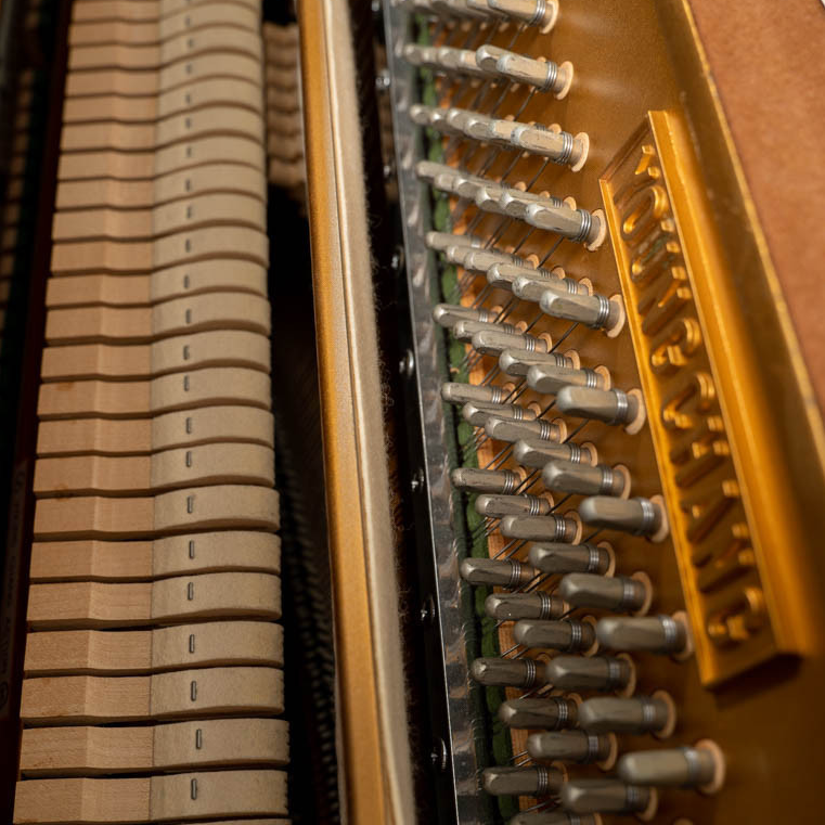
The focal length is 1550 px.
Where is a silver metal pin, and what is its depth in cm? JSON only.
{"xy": [675, 768], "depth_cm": 39.8}
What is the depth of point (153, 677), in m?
0.499
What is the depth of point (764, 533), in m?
0.392
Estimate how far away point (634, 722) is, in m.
0.415
